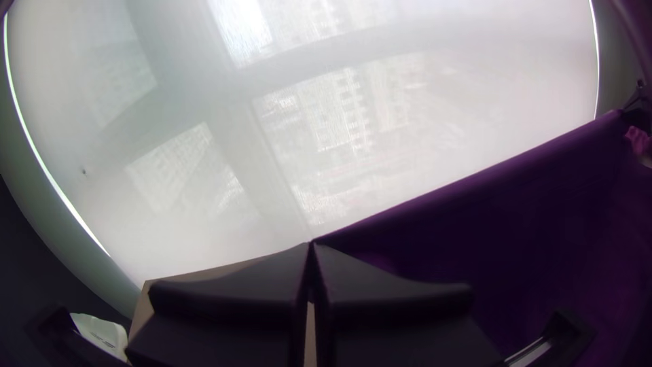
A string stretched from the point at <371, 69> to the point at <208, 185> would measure 37 cm.
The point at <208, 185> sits 43 cm from the camera.
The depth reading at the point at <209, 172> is 41 cm.
